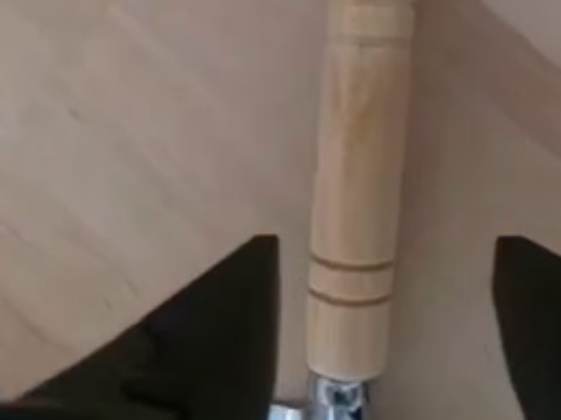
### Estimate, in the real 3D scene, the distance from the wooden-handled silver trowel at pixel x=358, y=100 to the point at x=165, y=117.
46 mm

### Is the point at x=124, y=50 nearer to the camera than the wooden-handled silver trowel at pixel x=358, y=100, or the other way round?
the wooden-handled silver trowel at pixel x=358, y=100

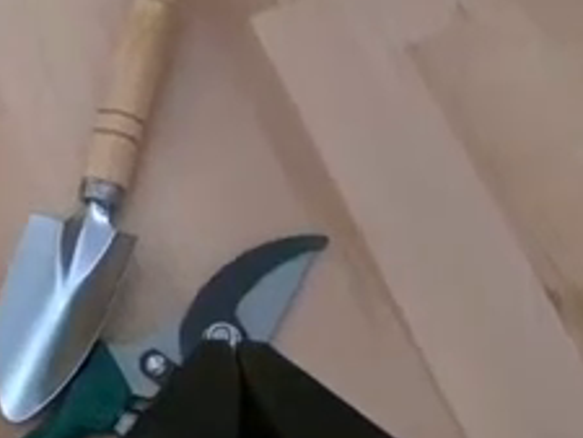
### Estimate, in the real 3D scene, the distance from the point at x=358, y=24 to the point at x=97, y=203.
119 mm

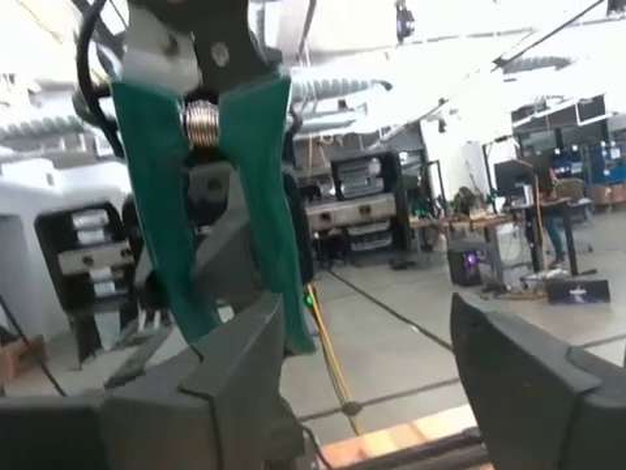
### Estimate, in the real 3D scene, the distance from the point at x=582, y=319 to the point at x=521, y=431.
4216 mm

